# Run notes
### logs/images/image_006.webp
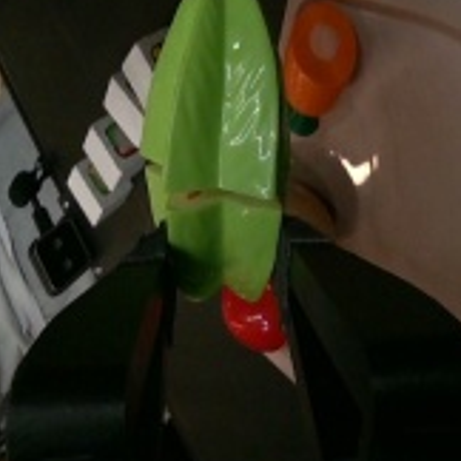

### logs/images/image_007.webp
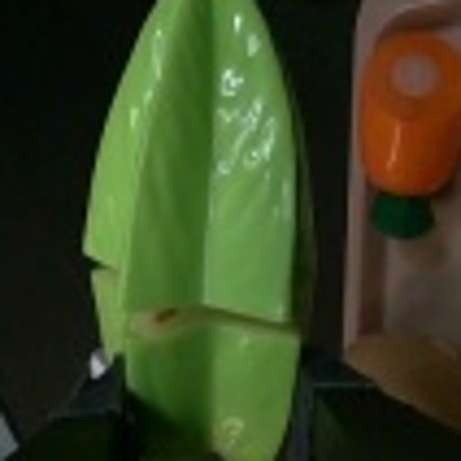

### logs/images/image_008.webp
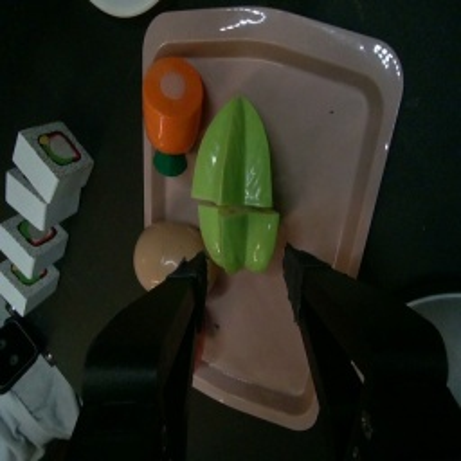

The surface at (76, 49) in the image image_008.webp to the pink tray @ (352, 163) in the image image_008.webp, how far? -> Measured in 3D, the distance from the surface at (76, 49) in the image image_008.webp to the pink tray @ (352, 163) in the image image_008.webp is 19.2 centimetres.
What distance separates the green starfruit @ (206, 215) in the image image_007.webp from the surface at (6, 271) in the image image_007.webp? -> Between the green starfruit @ (206, 215) in the image image_007.webp and the surface at (6, 271) in the image image_007.webp, the distance is 33.4 centimetres.
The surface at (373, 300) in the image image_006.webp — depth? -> Measured from the camera, the surface at (373, 300) in the image image_006.webp is 9.1 centimetres away.
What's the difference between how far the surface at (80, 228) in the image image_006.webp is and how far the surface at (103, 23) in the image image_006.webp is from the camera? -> Along the optical axis, the surface at (80, 228) in the image image_006.webp is offset behind the surface at (103, 23) in the image image_006.webp by 9.9 centimetres.
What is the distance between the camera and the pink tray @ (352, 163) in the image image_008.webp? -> The range from the camera to the pink tray @ (352, 163) in the image image_008.webp is 16.1 centimetres.
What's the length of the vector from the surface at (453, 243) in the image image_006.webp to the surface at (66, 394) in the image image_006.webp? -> Going straight from the surface at (453, 243) in the image image_006.webp to the surface at (66, 394) in the image image_006.webp covers 22.1 centimetres.
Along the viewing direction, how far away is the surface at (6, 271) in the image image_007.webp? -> The picture puts the surface at (6, 271) in the image image_007.webp at a depth of 42.1 centimetres.
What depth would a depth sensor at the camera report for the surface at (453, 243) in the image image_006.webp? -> The range from the camera to the surface at (453, 243) in the image image_006.webp is 24.1 centimetres.
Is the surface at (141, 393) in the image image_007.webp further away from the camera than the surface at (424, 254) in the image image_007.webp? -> No.
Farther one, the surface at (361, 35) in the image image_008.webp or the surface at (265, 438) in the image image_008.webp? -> From the camera's viewpoint, the farther of the surface at (361, 35) in the image image_008.webp and the surface at (265, 438) in the image image_008.webp is the surface at (265, 438) in the image image_008.webp.
